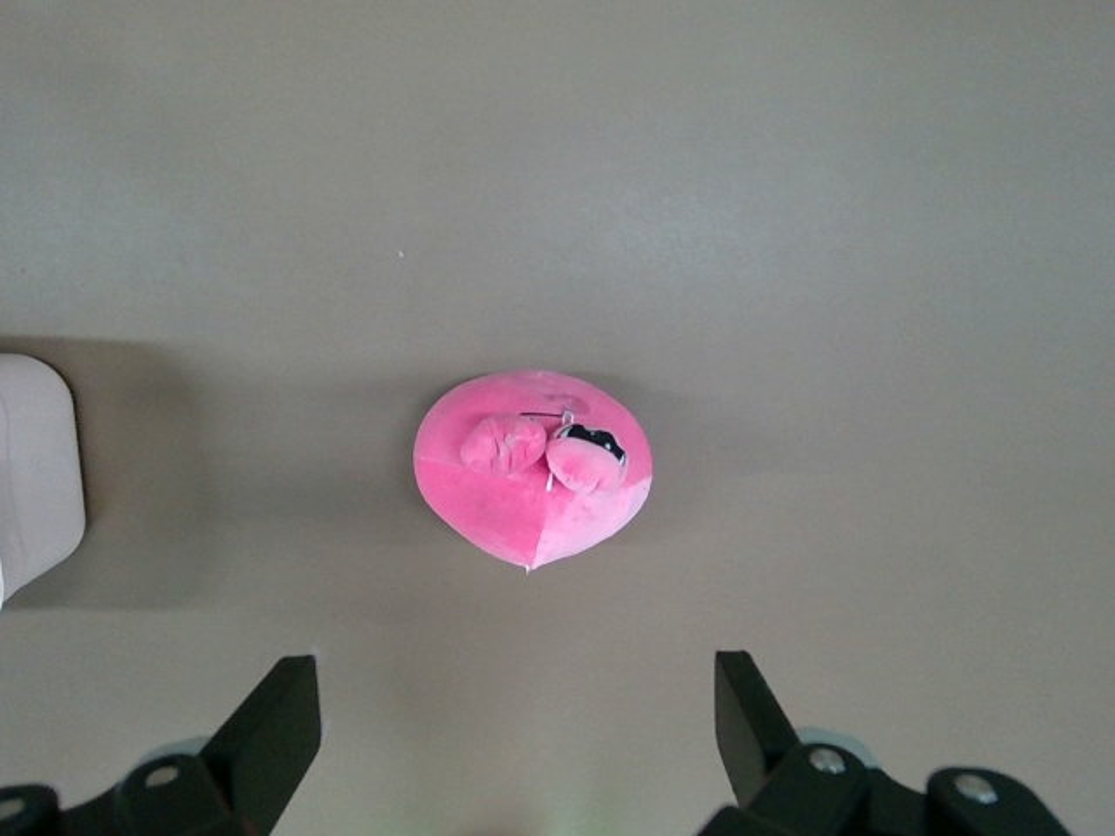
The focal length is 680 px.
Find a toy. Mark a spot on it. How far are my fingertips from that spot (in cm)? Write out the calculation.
Where the fingertips would meet: pixel (517, 666), depth ≈ 16.4 cm
Toy: pixel (532, 460), depth ≈ 46.1 cm
Ahead = object depth - fingertip depth = 46.1 - 16.4 = 29.7 cm
Right of the fingertips ≈ -0.9 cm
Down from the fingertips ≈ -3.3 cm
Straight-line distance = √(ahead² + right² + down²) = √(29.7² + (-0.9)² + (-3.3)²) = 29.9 cm
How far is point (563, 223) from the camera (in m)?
0.58
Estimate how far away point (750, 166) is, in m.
0.57
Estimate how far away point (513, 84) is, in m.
0.56
